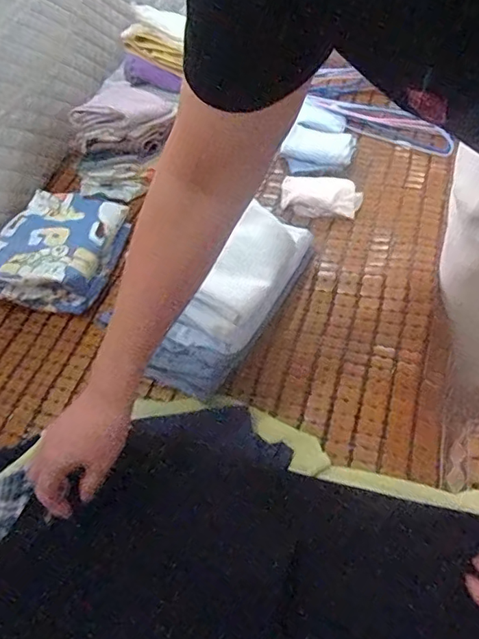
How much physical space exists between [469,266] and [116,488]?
1.676 feet

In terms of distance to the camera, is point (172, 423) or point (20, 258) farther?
point (20, 258)

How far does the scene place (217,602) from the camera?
1.777 ft

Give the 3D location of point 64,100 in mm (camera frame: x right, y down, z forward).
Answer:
(-333, -418, 954)

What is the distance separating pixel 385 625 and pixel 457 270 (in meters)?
0.42

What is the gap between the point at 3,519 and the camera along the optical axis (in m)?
0.55

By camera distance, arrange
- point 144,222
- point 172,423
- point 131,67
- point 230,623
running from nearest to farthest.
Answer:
point 144,222 → point 230,623 → point 172,423 → point 131,67

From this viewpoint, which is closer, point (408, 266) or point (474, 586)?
point (474, 586)

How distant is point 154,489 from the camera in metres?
0.59

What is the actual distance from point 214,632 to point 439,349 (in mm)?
416

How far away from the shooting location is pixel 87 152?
0.85 metres

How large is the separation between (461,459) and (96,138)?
28.57 inches

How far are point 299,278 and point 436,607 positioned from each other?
1.408 ft

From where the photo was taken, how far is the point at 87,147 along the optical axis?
0.85m

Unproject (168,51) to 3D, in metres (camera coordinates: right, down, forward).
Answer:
(-0.140, -0.526, 0.974)

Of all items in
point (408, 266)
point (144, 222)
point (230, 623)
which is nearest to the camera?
point (144, 222)

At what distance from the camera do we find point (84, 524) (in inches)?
21.97

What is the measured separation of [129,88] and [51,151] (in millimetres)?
214

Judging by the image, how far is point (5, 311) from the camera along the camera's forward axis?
30.57 inches

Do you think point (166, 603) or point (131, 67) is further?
point (131, 67)

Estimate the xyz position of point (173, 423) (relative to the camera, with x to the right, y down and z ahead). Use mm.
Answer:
(-80, 124, 624)

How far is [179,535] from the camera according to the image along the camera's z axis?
569 mm

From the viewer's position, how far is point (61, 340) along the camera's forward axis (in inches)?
28.91
